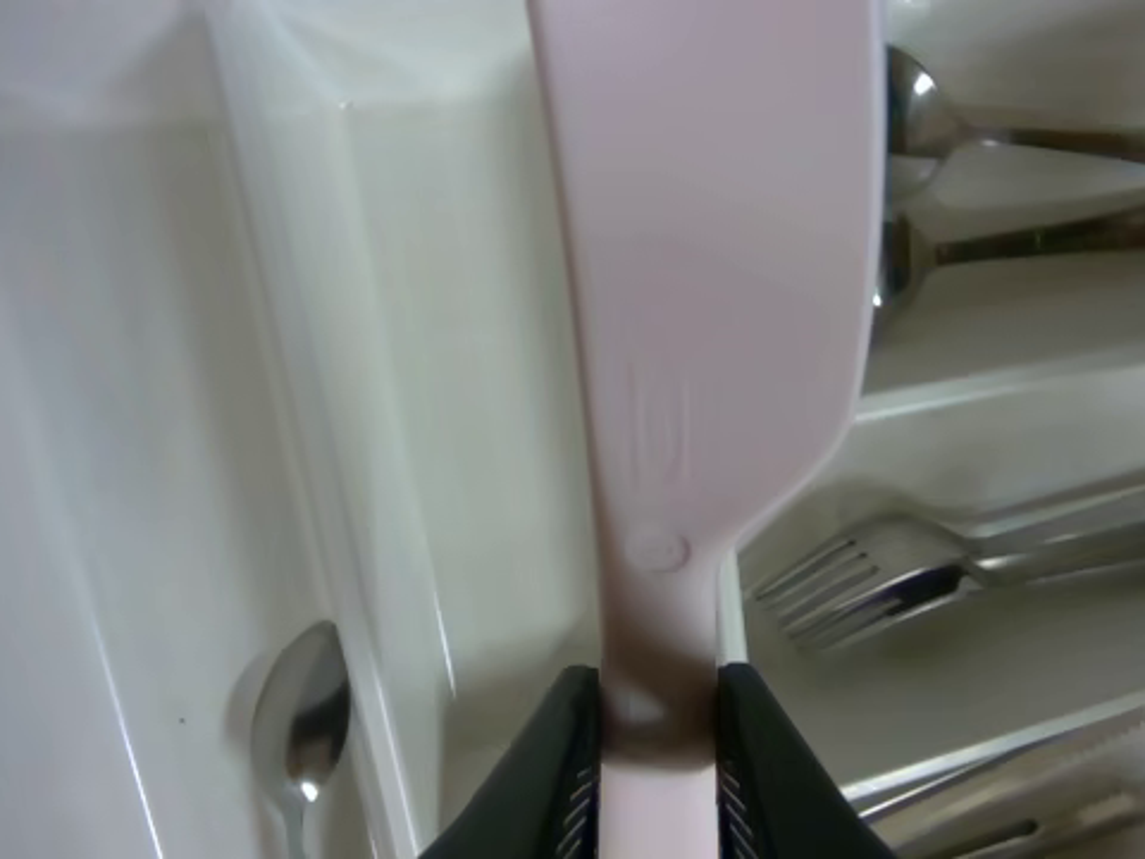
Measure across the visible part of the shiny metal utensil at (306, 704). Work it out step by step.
Actual size ≈ 5.1 cm
Edges: (274, 804), (333, 625)
Size in the image = √((333 - 274)² + (804 - 625)²) = 188 px
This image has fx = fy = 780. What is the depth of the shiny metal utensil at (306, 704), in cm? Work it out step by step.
Distance from the camera = focal length · actual size / size in the image = 780 · 5.1 / 188 = 21.2 cm
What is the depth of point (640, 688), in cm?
9.6
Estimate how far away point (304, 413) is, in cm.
19.3
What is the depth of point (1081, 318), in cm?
22.1
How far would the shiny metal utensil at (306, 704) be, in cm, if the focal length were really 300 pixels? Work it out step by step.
Distance from the camera = focal length · actual size / size in the image = 300 · 5.1 / 188 = 8.1 cm
